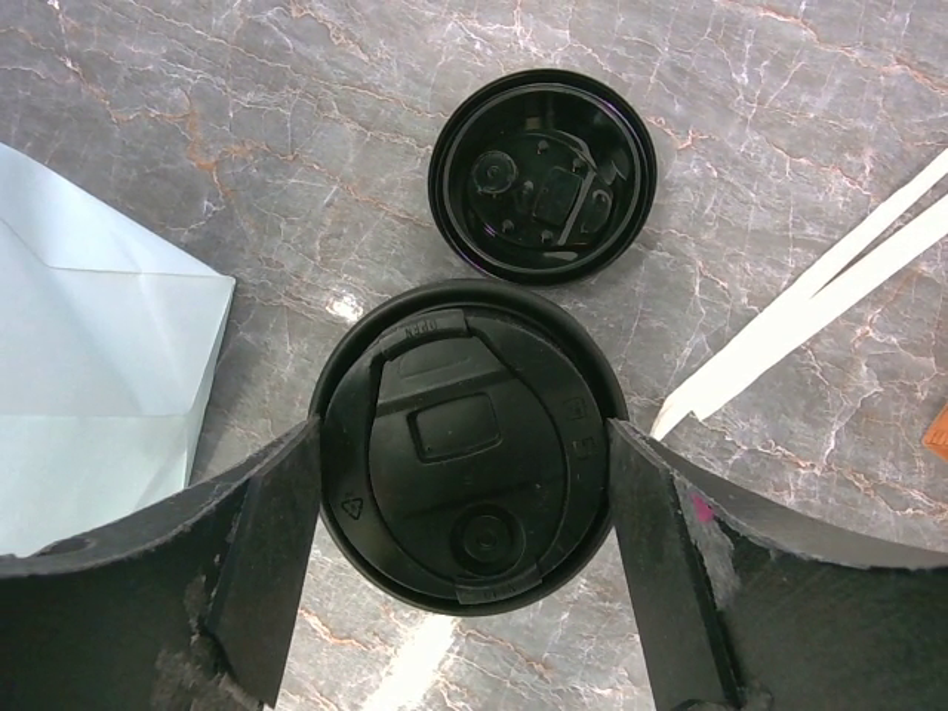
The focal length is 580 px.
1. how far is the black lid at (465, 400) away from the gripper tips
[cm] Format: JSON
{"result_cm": 1.0}
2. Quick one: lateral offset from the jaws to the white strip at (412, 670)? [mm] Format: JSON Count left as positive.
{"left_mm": 23}
